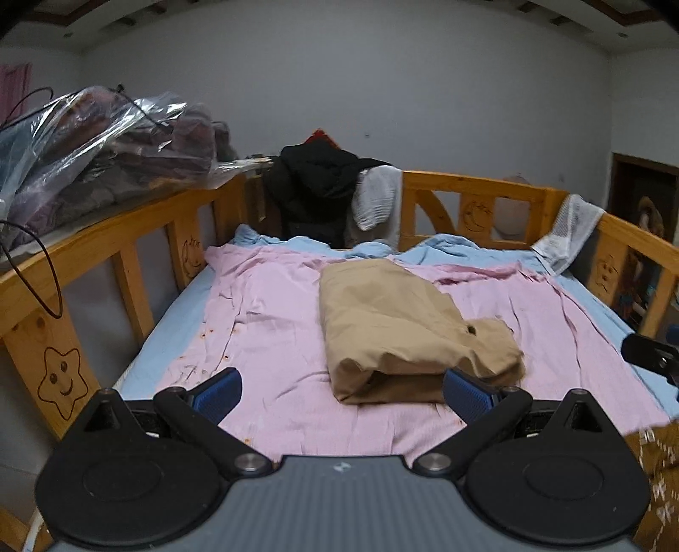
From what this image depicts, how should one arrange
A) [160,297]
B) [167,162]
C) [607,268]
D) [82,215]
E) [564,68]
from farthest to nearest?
[564,68] > [607,268] > [160,297] > [167,162] > [82,215]

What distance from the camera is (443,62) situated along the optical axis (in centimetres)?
188.7

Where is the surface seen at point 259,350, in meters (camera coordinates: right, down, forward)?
(-0.132, 0.087, 0.464)

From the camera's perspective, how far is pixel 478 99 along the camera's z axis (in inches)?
79.04

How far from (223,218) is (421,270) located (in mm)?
575

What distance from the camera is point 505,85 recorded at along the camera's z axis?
1.92 meters

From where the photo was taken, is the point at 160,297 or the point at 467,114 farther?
the point at 467,114

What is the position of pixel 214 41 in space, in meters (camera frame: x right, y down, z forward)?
(-1.091, -2.091, 1.802)

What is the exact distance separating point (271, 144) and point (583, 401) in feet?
8.43

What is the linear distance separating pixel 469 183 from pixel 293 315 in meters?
0.69

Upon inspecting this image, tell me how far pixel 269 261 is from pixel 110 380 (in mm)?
448

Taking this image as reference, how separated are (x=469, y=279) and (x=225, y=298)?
577 millimetres

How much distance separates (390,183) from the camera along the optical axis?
125.8 centimetres

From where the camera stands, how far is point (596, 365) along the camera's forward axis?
16.70 inches

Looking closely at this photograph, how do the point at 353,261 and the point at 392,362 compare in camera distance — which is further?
the point at 353,261

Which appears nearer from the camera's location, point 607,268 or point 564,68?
point 607,268

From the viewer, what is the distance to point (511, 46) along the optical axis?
5.737 ft

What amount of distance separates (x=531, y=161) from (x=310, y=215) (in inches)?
85.90

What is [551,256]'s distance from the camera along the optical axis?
0.82 meters

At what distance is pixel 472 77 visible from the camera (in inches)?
75.81

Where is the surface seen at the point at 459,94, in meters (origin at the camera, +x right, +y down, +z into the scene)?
(0.905, -1.572, 2.002)

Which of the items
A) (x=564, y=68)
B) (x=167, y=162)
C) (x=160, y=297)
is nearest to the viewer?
(x=167, y=162)

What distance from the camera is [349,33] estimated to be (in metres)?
1.81
